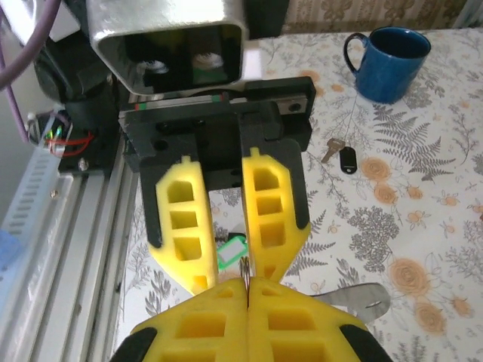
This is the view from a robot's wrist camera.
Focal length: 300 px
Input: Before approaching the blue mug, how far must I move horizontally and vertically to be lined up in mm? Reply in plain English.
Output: Adjust 214 millimetres to the right and 35 millimetres up.
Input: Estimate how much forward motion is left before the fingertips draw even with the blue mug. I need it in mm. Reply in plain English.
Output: 385 millimetres ahead.
